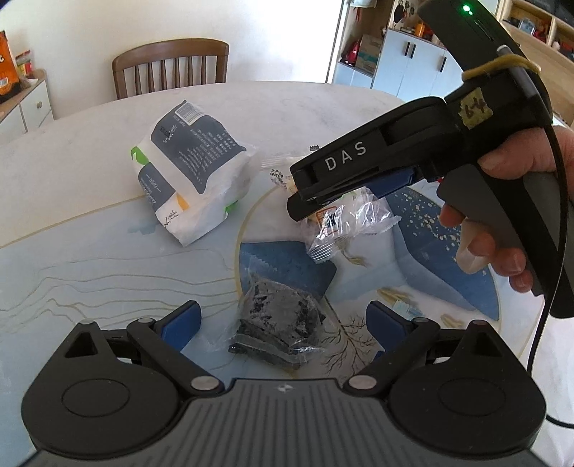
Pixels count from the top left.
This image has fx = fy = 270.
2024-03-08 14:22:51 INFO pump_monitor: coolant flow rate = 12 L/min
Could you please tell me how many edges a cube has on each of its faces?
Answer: Four edges
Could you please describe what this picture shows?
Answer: A black gripper reaches over a wooden table with several packets on it, while a hand at the right holds a black device and a wooden chair stands in the background.
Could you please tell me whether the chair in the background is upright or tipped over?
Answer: Upright
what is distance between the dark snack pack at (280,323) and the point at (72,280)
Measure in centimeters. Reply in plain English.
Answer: The segment joining the dark snack pack at (280,323) and the point at (72,280) has a length of 15.5 centimetres.
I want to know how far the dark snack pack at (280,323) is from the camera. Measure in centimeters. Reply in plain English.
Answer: The dark snack pack at (280,323) sits 12.9 centimetres from the camera.
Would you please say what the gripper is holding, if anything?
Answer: It doesn't appear to be gripping anything yet, though its fingers are on either side of a small brown packet.
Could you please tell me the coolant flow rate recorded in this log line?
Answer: The recorded coolant flow rate is 12 L/min.
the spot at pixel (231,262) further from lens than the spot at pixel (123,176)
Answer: no
